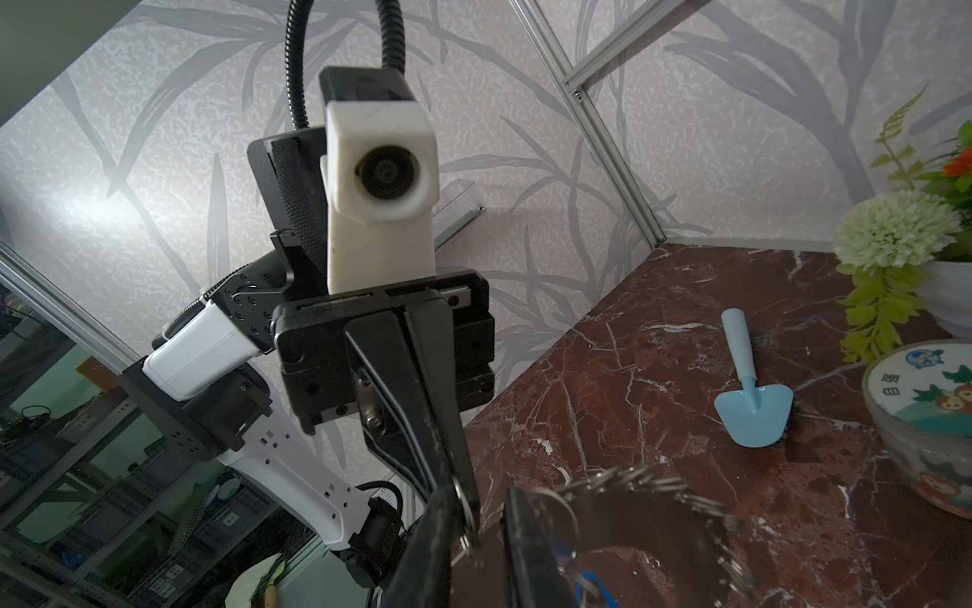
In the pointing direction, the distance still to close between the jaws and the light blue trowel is 23 centimetres.
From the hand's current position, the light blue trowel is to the right.
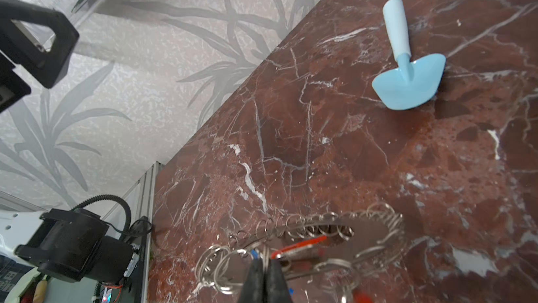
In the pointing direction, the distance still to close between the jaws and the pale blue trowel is 19 centimetres.
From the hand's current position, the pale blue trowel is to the right.
